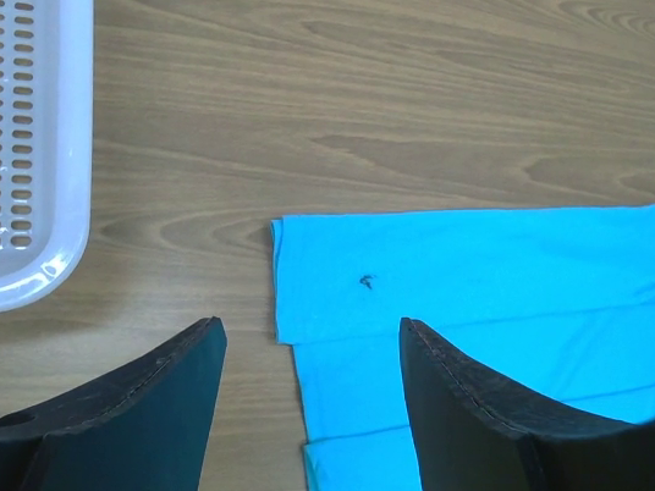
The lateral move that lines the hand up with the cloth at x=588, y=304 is 226 millimeters right.
